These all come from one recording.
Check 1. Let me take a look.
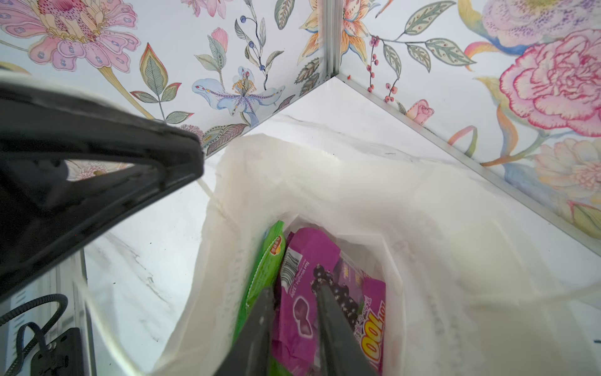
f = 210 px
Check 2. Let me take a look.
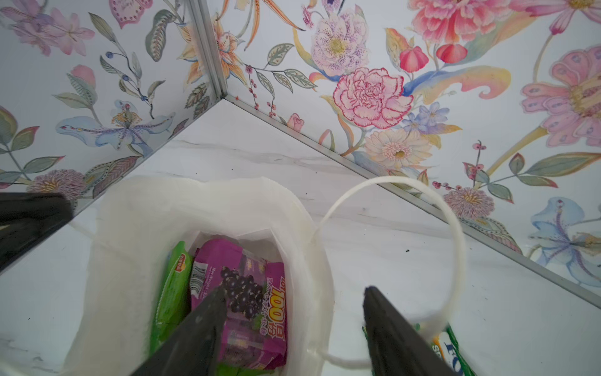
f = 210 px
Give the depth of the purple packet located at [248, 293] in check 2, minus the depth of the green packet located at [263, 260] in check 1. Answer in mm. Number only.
74
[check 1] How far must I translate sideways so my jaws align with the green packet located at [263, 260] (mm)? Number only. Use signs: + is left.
+33
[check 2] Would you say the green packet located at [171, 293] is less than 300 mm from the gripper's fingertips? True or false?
True
